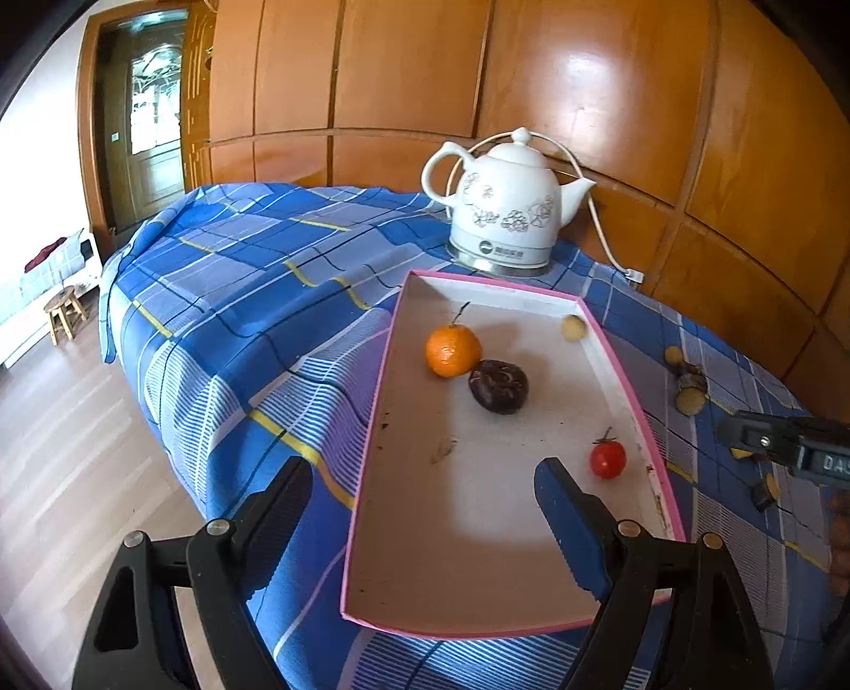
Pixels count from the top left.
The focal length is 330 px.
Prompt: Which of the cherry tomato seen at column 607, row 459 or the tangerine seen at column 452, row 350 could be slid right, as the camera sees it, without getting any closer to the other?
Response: the cherry tomato

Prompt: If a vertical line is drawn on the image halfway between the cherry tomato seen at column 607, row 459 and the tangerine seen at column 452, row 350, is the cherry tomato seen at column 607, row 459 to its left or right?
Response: right

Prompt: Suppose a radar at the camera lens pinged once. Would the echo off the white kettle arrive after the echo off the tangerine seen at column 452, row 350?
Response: yes

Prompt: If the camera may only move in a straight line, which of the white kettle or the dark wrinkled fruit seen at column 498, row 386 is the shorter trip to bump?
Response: the dark wrinkled fruit

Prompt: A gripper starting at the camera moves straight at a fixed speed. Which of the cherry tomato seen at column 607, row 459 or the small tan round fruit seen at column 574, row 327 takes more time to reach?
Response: the small tan round fruit

